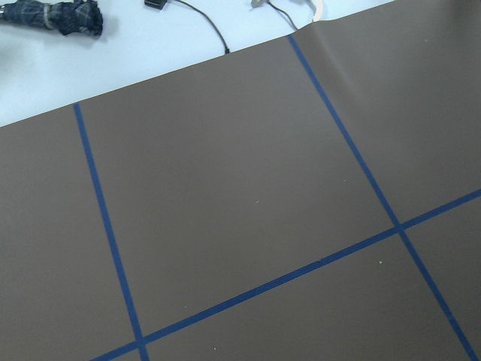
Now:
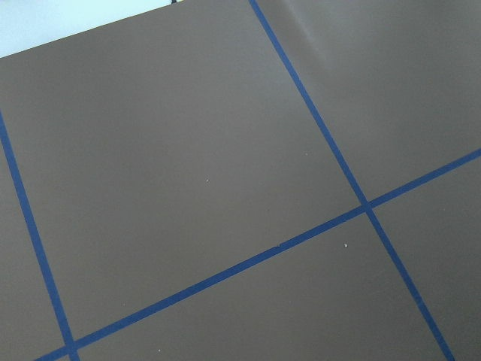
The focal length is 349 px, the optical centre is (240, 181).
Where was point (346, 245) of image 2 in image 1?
[380, 262]
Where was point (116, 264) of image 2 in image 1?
[179, 271]
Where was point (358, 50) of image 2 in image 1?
[389, 91]
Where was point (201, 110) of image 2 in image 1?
[252, 141]
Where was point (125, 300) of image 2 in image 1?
[187, 302]
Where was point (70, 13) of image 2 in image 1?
[138, 60]
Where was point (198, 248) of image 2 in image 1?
[249, 260]
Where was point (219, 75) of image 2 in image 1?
[267, 112]
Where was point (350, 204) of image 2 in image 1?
[384, 225]
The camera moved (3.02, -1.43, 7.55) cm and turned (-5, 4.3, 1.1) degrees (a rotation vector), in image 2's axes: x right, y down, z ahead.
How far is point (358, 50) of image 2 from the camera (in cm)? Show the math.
Match in image 1: (389, 91)
Lens distortion: small
Without the rotation = (389, 91) rotated by (5, -4.3, -1.1) degrees = (360, 58)
Shift in y = 58 - 50 = 8 px, too small to triangulate
Depth ~ 54.2 cm
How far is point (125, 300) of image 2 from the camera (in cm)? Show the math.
Match in image 1: (187, 302)
Lens distortion: small
Without the rotation = (187, 302) rotated by (5, -4.3, -1.1) degrees = (164, 271)
Shift in x = 164 - 125 = 39 px
Pixels from centre = 164 - 240 = -76 px
Depth = (focal length * move right - pixels from centre * move ahead) / shift = (349 * 3.02 - (-76) * 7.55) / 39 = (1053.98 - (-573.8)) / 39 = 1627.78 / 39 = 41.7 cm
